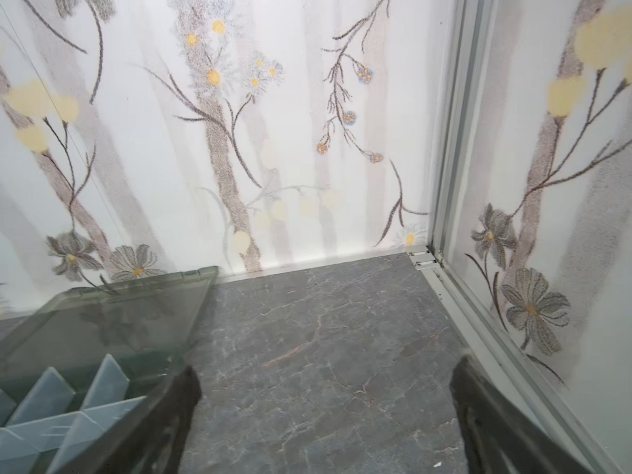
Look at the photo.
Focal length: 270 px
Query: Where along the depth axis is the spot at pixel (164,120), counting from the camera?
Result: 41.7 cm, roughly.
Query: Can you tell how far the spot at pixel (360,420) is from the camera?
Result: It's about 30.5 cm away.
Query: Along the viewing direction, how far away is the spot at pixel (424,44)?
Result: It's roughly 40.2 cm from the lens.
